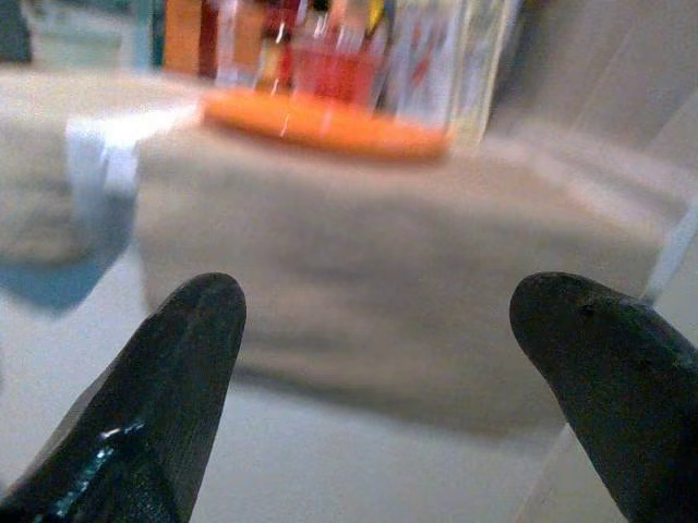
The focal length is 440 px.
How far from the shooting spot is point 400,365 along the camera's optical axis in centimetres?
32.6

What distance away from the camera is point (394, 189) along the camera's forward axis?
274 millimetres

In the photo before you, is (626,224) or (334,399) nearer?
(626,224)

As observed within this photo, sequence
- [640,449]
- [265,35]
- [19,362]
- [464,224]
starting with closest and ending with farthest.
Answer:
[640,449] → [464,224] → [19,362] → [265,35]

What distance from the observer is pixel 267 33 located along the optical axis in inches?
23.61

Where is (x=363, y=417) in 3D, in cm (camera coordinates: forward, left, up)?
(36.1, -1.2, -13.2)

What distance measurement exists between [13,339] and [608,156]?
0.53 metres

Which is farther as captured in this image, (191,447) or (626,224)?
(626,224)

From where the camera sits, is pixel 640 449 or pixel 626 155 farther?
pixel 626 155

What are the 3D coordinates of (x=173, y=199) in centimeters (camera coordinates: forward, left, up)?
(27.5, 11.0, 3.6)

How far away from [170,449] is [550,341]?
7.2 cm

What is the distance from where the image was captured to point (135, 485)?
0.180ft

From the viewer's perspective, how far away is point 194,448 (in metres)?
0.07

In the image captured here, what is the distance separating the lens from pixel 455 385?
1.084ft

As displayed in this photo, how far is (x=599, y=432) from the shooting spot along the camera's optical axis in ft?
0.25

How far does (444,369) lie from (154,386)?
0.29 metres

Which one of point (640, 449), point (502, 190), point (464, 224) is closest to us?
point (640, 449)

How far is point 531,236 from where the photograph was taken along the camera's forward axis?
27.2 centimetres

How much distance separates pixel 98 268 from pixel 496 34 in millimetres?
519

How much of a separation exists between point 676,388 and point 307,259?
24.1 centimetres

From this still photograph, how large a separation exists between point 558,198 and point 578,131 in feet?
0.52

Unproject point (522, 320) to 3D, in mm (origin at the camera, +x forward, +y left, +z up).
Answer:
(99, -39, -14)

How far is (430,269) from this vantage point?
0.946ft
